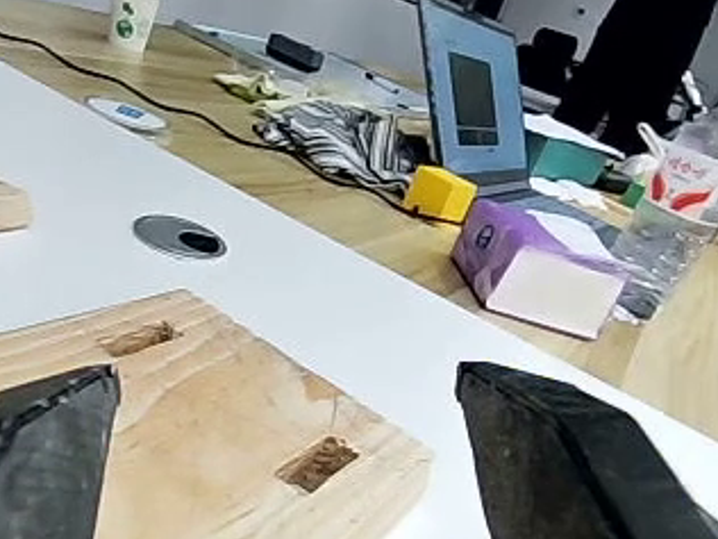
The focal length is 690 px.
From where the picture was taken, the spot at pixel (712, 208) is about 65.1 cm away.
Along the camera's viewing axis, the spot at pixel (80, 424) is 8.4 cm out.
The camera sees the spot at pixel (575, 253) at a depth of 57.3 cm.
